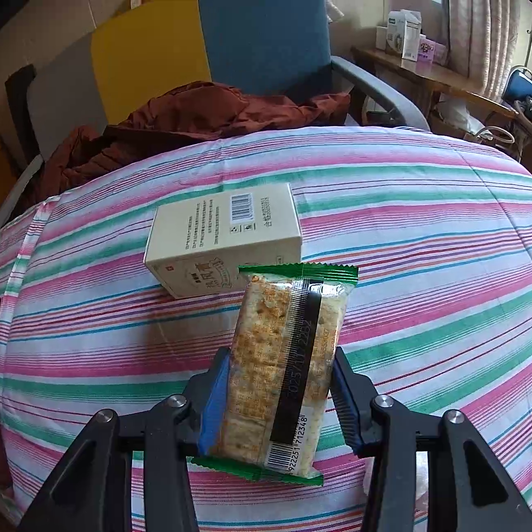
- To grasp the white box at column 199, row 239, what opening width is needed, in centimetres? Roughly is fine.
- roughly 7 cm
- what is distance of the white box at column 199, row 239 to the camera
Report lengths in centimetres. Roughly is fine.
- 14 cm.
